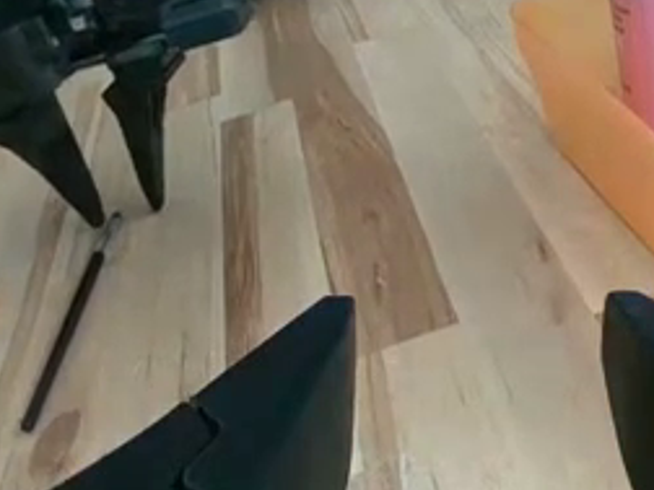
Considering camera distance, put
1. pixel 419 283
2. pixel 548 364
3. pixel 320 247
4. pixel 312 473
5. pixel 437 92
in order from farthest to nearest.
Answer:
pixel 437 92 → pixel 320 247 → pixel 419 283 → pixel 548 364 → pixel 312 473

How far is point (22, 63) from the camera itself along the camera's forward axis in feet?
1.138

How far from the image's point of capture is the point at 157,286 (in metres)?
0.384

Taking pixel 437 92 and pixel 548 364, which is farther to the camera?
pixel 437 92

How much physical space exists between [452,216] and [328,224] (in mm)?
59

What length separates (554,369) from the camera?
0.271 m

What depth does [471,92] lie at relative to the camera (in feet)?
1.420

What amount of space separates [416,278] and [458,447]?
0.276 ft

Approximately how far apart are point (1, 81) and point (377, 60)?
22.1 cm

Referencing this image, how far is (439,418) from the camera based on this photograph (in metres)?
0.271

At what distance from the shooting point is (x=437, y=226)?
35.2 cm

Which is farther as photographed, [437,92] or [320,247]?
[437,92]

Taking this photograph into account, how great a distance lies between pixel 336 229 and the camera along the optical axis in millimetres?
373

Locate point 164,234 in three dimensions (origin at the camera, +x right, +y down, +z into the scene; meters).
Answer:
(-0.077, -0.006, 0.417)

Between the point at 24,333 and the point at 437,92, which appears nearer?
the point at 24,333

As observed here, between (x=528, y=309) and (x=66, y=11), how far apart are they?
22.3 centimetres

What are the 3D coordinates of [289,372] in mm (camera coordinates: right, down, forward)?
(-3, 12, 82)

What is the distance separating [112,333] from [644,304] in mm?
298

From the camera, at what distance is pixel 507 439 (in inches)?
10.08

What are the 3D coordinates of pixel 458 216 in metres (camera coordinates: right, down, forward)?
(0.056, -0.012, 0.352)

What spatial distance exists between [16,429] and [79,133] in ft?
0.854

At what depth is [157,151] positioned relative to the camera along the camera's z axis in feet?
1.352

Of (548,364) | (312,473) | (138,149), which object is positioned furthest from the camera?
(138,149)
